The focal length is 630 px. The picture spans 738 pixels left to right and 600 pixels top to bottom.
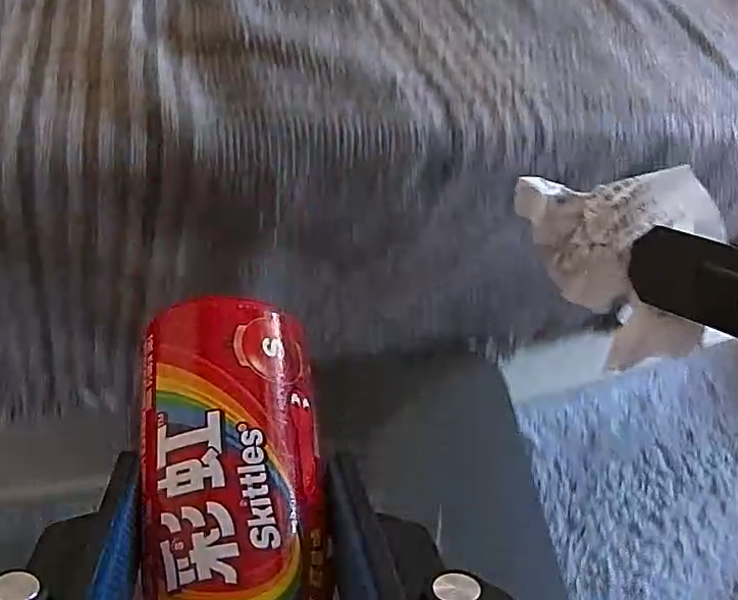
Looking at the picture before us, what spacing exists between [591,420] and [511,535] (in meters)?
0.373

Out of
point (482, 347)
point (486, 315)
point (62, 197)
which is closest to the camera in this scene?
point (62, 197)

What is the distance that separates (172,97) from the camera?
6.22 inches

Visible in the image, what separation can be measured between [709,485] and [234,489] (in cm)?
69.3

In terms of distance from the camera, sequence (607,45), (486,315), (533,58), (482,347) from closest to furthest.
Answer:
(533,58)
(607,45)
(486,315)
(482,347)

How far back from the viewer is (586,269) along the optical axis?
0.501ft

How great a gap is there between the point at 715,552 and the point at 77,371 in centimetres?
66.5

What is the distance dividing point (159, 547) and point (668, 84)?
26.5 centimetres

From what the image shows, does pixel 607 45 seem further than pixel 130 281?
Yes

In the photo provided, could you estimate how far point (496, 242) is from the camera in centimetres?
24.1

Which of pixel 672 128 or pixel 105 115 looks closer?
pixel 105 115

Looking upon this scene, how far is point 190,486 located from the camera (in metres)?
0.100

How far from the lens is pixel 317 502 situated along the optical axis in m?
0.108

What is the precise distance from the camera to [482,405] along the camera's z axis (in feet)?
1.047

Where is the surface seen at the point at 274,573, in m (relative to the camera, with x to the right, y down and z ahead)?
(-0.014, 0.044, 0.094)

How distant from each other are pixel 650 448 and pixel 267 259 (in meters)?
0.570

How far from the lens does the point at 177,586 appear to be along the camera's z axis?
91 millimetres

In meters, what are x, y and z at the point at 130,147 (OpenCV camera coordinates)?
(-0.060, -0.040, 0.149)

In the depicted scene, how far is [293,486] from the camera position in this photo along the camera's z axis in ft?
0.345

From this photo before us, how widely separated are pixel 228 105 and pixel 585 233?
0.100 m

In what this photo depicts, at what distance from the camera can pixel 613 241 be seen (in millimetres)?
146

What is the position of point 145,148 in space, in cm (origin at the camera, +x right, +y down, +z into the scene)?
(-5.6, -4.0, 15.1)

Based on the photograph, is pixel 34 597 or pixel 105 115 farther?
pixel 105 115
